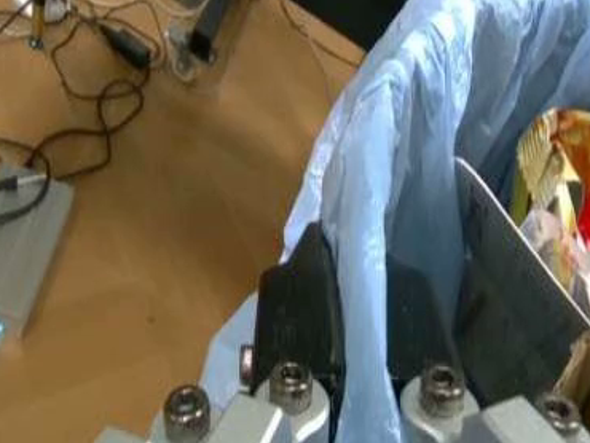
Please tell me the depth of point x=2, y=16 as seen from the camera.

About 1.221 meters.

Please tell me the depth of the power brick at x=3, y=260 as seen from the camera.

About 0.862 meters.

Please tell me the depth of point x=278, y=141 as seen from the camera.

About 1.417 meters.

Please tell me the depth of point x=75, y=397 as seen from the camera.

About 0.835 meters.

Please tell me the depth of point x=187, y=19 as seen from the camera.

About 1.515 meters.

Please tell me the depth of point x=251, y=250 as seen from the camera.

About 1.163 meters.

